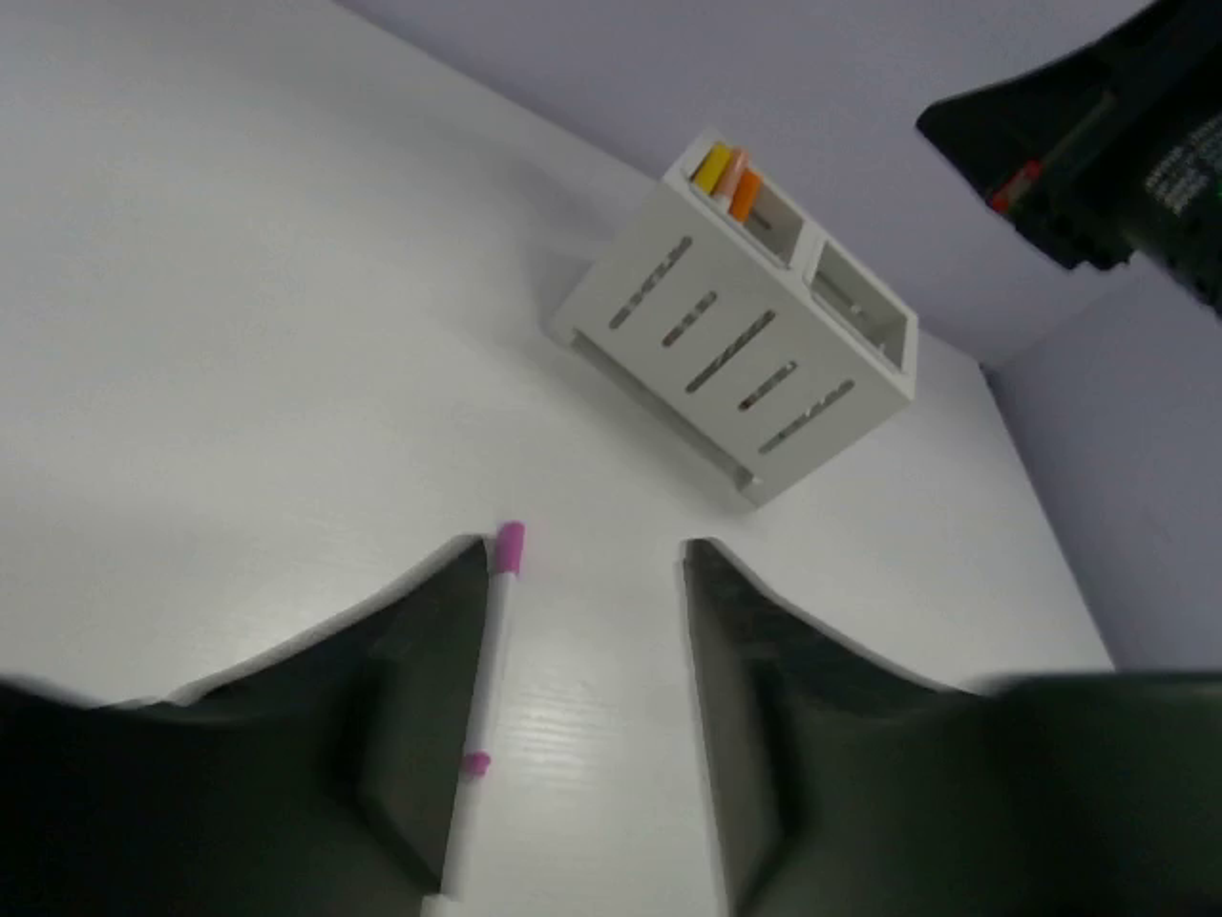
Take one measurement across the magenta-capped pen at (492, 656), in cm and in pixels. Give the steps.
Actual size ~ 12.3 cm
Edge pixels: (474, 776), (513, 521)
Apparent size = sqrt((513 - 474)**2 + (776 - 521)**2) = 258 px
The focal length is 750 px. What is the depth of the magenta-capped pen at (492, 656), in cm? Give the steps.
Depth = focal length * actual size / apparent size = 750 * 12.3 / 258 = 35.8 cm
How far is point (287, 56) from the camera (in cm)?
47.5
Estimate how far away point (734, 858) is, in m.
0.098
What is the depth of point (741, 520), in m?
0.491
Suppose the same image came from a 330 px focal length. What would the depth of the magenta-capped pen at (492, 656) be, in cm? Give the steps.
Depth = focal length * actual size / apparent size = 330 * 12.3 / 258 = 15.7 cm
